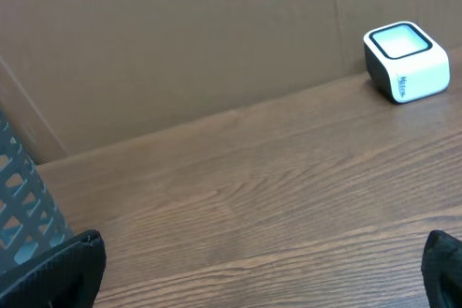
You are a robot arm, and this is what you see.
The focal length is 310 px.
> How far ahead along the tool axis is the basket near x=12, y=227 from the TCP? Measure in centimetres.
11.2 centimetres
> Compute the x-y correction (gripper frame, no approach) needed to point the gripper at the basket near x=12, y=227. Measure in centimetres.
left by 19.4 centimetres, then down by 9.4 centimetres
